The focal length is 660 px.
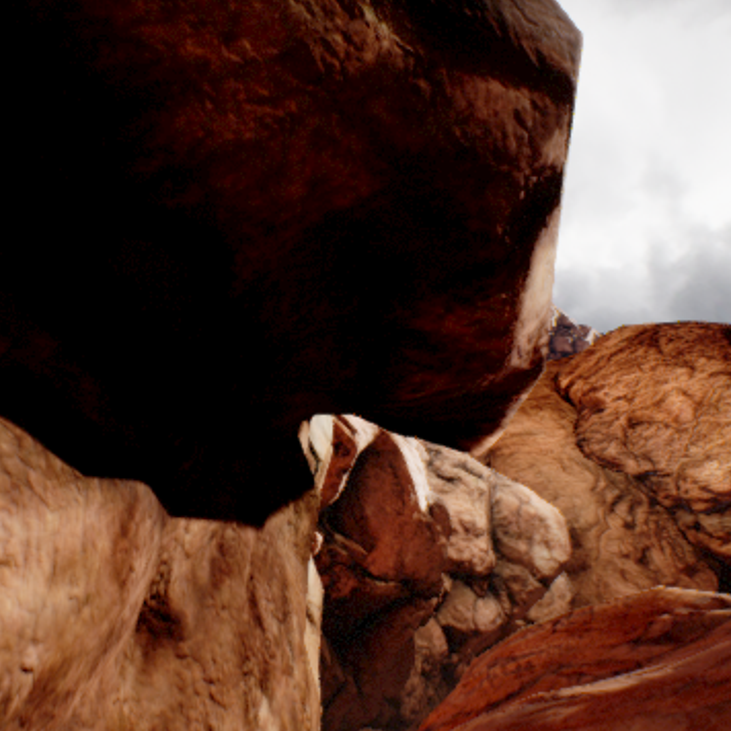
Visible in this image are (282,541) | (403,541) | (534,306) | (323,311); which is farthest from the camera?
(403,541)

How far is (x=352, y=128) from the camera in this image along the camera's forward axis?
267cm

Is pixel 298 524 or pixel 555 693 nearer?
pixel 298 524

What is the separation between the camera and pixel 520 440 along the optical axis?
4431 cm

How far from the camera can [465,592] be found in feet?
113

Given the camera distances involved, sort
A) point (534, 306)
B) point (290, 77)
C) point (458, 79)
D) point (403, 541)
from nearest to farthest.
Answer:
point (290, 77) < point (458, 79) < point (534, 306) < point (403, 541)

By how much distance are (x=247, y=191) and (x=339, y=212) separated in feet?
1.59

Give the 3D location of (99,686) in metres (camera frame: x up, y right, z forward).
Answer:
(-1.66, -1.39, 3.28)

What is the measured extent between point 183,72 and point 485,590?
35321 mm

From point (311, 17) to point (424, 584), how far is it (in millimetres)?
23175

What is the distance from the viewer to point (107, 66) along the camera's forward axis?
2004mm

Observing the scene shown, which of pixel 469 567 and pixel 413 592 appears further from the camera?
pixel 469 567

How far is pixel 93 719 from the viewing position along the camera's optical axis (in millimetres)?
3181

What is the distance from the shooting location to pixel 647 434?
130 feet

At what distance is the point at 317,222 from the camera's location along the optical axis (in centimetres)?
285

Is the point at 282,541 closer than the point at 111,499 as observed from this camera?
No

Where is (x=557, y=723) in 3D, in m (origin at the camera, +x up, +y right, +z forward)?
(-3.05, 1.58, 5.99)

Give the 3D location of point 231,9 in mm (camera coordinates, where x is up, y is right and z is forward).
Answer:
(1196, -459, 2125)

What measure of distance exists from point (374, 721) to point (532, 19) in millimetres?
31324

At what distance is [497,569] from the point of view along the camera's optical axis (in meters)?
35.2

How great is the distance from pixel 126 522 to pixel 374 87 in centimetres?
224

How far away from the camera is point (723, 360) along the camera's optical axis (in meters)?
39.1

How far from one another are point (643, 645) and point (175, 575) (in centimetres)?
931
